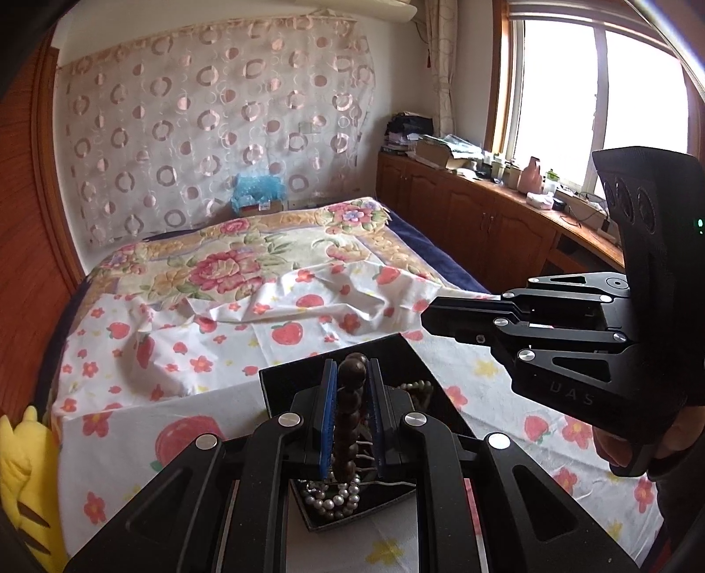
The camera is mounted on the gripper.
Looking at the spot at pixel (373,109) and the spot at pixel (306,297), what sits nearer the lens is the spot at pixel (306,297).
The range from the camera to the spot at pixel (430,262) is 1.01 m.
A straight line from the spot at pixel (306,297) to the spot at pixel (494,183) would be 1.35 m long.
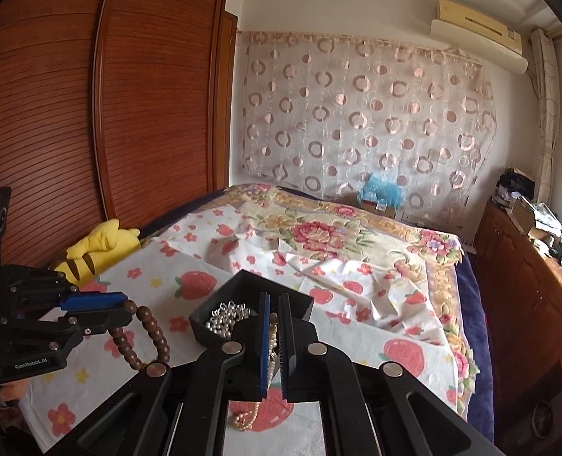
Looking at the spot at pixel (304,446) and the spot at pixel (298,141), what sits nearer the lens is the spot at pixel (304,446).
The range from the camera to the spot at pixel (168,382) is 0.06 m.
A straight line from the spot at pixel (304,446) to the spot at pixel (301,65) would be 2.29 m long.
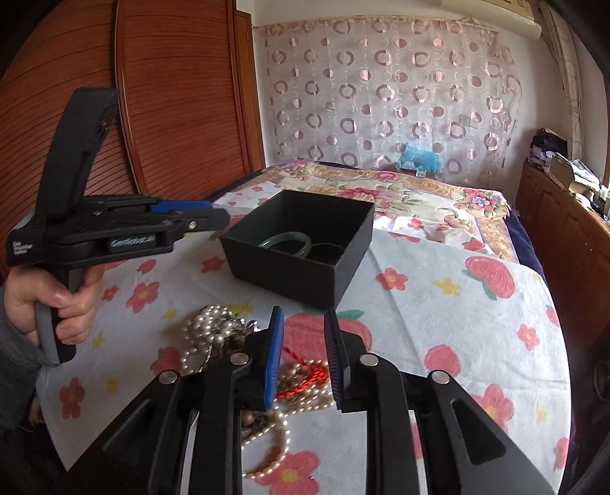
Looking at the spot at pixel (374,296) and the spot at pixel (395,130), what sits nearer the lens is the spot at pixel (374,296).
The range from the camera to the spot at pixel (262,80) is 1.79 m.
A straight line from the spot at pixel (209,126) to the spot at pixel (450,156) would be 1.79 m long.
